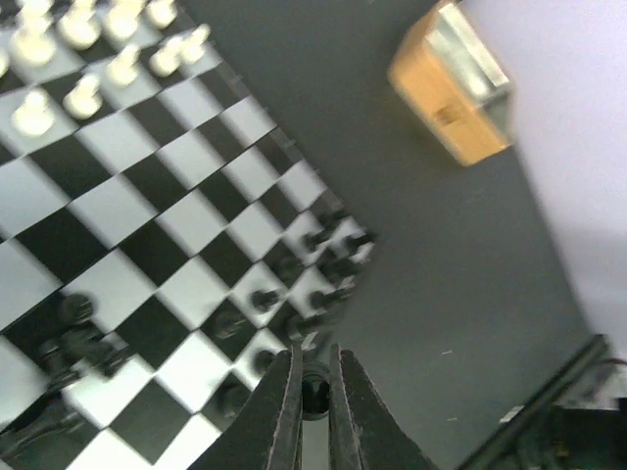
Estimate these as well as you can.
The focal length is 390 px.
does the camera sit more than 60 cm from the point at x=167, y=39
no
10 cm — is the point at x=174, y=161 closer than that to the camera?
no
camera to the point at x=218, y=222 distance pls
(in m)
0.252 m
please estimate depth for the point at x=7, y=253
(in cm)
17.8 cm
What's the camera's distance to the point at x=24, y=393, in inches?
6.6 in
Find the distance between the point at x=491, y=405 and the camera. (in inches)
15.8 in
